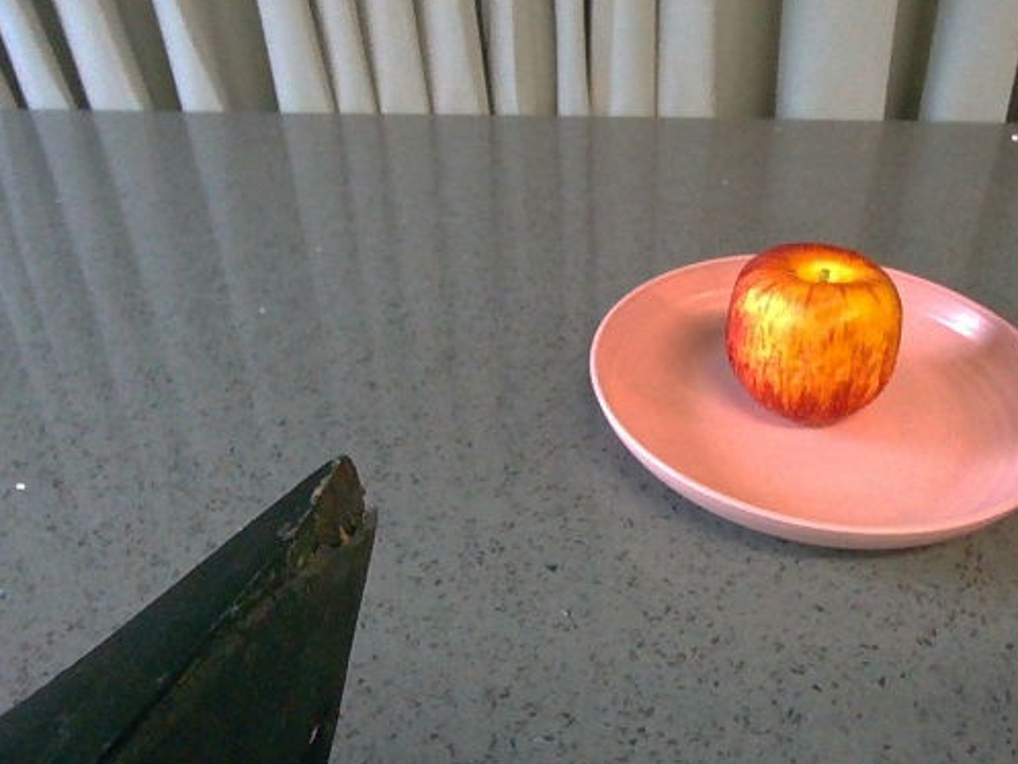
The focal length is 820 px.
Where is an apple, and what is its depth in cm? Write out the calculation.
Location: (812, 306)
Edges: (793, 419), (831, 247)
Apparent span = sqrt((831 - 793)^2 + (419 - 247)^2) = 176 px
Actual span: about 7.3 cm
Depth = focal length * actual span / apparent span = 820 * 7.3 / 176 = 34.0 cm
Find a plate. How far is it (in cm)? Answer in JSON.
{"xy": [961, 439], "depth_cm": 33.2}
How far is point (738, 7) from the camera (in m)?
0.680
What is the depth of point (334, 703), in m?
0.091
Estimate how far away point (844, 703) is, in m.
0.236
